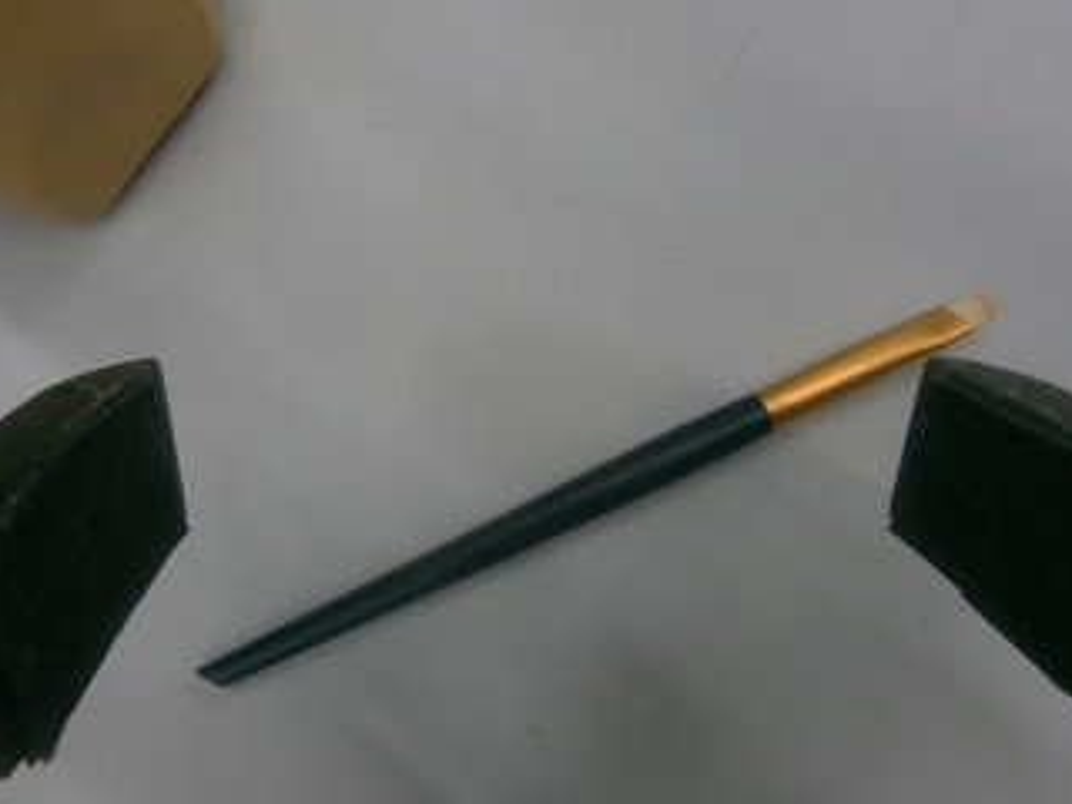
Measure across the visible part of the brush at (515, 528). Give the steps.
Physical size ≈ 15.1 cm
Opposite edges: (203, 676), (991, 305)
Size in the image = √((991 − 203)² + (676 − 305)²) = 871 px
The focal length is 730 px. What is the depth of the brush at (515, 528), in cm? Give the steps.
Distance from the camera = focal length × physical size ÷ size in the image = 730 × 15.1 ÷ 871 = 12.7 cm
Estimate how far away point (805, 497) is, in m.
0.124
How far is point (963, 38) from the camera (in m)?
0.131
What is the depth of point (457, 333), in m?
0.135
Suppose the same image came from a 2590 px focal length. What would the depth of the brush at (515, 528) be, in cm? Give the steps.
Distance from the camera = focal length × physical size ÷ size in the image = 2590 × 15.1 ÷ 871 = 44.9 cm
